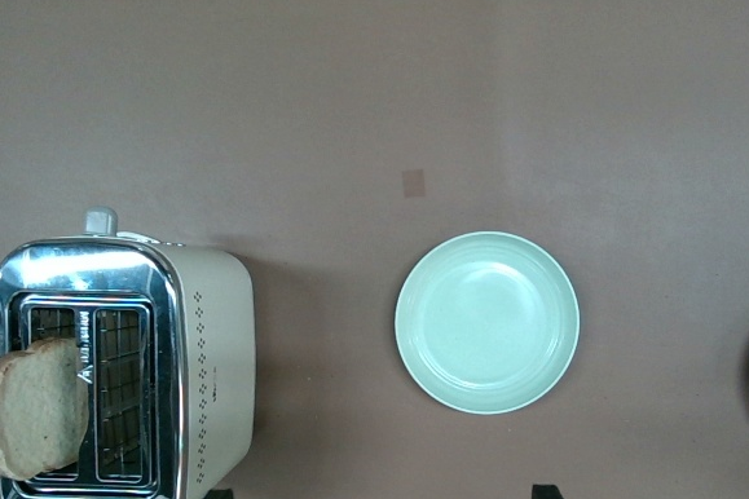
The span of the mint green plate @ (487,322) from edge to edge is 199 millimeters.
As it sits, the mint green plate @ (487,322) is 21 millimeters tall.
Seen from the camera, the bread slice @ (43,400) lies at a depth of 382 millimeters.
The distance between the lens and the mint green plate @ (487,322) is 556 millimeters.
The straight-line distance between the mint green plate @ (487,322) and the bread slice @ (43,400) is 408 millimeters.
